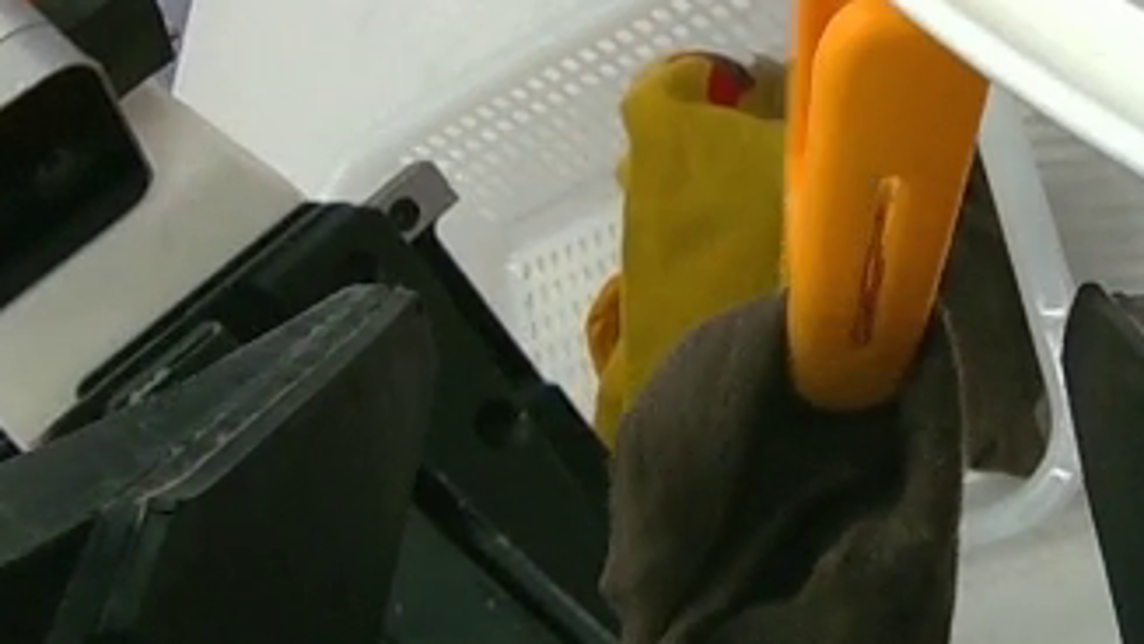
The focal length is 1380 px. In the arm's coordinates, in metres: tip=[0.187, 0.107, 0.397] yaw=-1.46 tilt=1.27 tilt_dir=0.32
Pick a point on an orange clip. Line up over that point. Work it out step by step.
Orange clip: at (844, 271)
Going straight down, the gripper lands at: (758, 313)
Error right in the picture ≈ 0.018 m
Error up in the picture ≈ 0.000 m
Picture right, in the arm's axes = (cos(yaw), sin(yaw)) = (cos(-1.46), sin(-1.46)) = (0.111, -0.994)
Picture up, in the arm's axes = (-sin(yaw), cos(yaw)) = (0.994, 0.111)
Move = error right · picture right + error up · picture up = 0.018 · (0.111, -0.994) + 0.000 · (0.994, 0.111) = (0.002, -0.018) m
New position = tip + move = (0.187, 0.107) + (0.002, -0.018) = (0.189, 0.089) m
Distance to move = √(0.002² + (-0.018)²) = 0.018 m
Lined up before the move (within 0.02 m)? 0.018 < 0.02, so yes
